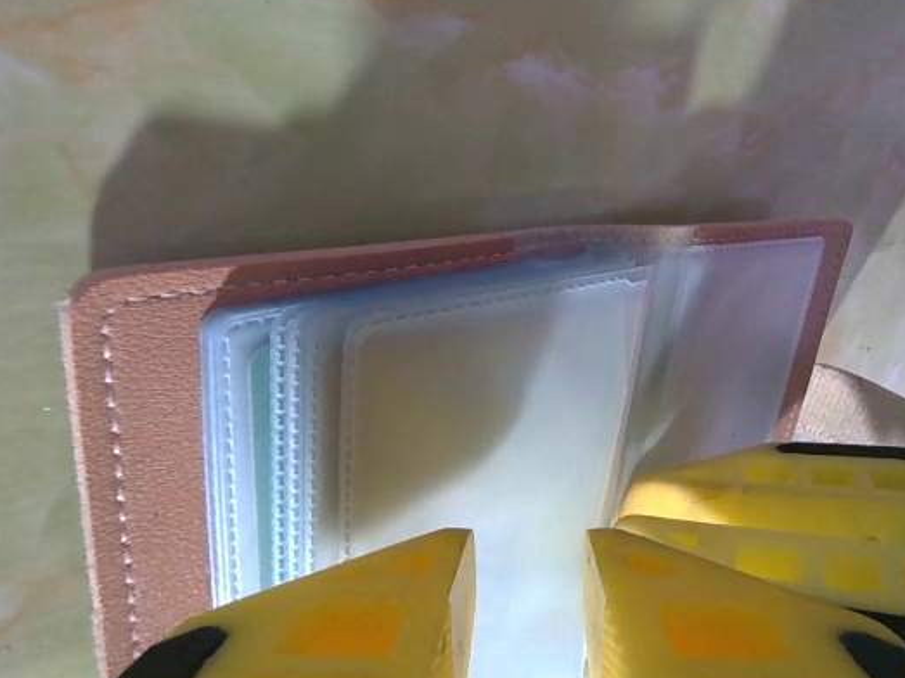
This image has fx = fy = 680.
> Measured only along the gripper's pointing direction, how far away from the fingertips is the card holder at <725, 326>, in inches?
2.3
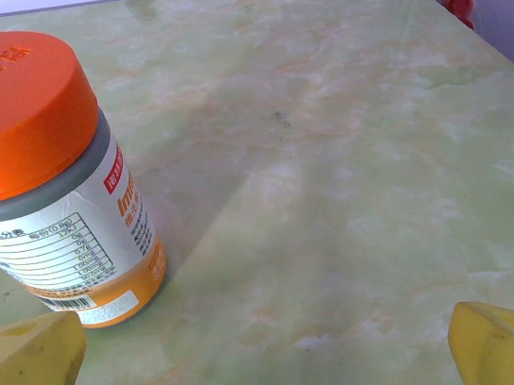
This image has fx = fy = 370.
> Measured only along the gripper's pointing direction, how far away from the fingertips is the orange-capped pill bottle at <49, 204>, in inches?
0.6
